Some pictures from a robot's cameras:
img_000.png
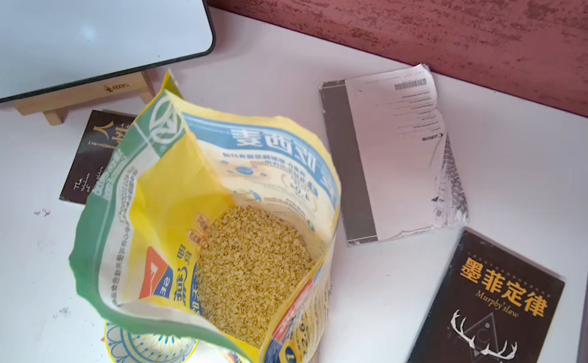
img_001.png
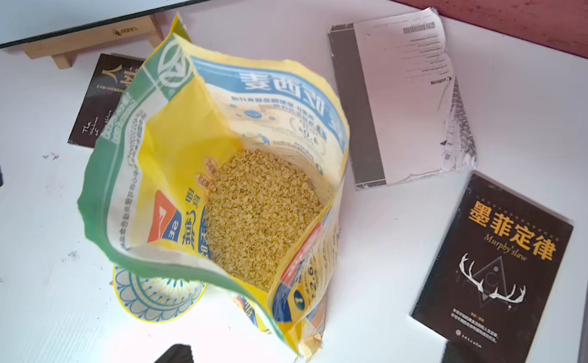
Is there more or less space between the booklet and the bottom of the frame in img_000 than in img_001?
less

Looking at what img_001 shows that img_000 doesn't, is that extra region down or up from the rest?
down

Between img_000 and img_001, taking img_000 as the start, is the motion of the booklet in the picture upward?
yes

